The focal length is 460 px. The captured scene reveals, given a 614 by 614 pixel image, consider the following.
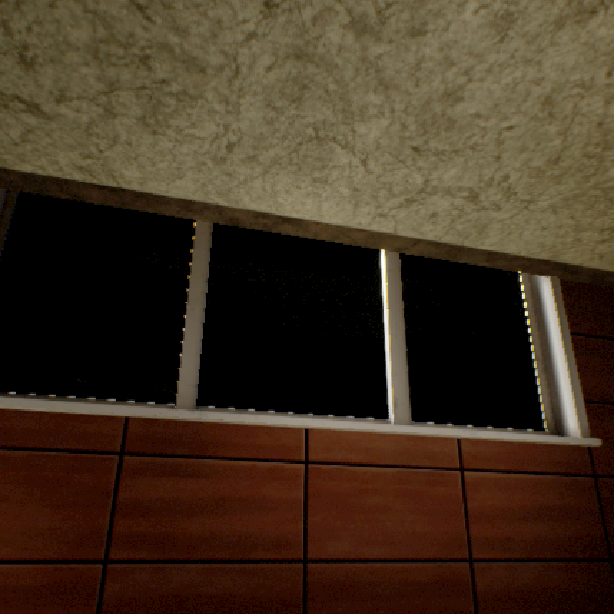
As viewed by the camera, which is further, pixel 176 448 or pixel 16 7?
pixel 176 448

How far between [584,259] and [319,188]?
6.84 ft

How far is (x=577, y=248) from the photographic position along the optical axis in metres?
3.25

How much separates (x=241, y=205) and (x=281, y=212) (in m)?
0.25

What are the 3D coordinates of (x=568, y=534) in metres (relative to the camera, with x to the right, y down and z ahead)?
(1.62, 1.42, 2.93)

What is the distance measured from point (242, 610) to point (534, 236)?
281cm

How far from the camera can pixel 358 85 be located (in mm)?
1962

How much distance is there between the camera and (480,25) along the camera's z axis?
5.67ft

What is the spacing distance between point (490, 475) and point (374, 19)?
2580 mm

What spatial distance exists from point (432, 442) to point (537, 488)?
76 centimetres

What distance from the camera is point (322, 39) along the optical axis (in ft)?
5.79

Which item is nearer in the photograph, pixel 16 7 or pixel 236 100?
pixel 16 7

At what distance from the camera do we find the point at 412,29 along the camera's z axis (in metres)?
1.74

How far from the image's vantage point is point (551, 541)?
288cm

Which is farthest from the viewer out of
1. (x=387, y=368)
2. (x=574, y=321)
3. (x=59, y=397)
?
(x=574, y=321)

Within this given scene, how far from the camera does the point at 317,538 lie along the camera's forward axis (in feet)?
8.05

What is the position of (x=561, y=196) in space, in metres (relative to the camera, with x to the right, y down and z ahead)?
(1.43, -0.62, 2.70)

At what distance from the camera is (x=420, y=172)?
8.18 feet

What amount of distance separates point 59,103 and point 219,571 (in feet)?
7.75

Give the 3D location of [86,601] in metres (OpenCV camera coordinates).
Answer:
(-1.03, 1.37, 2.03)

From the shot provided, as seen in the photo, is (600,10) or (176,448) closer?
(600,10)

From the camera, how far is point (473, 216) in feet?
9.48

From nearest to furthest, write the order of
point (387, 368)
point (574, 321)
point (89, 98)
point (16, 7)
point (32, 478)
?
point (16, 7) < point (89, 98) < point (32, 478) < point (387, 368) < point (574, 321)
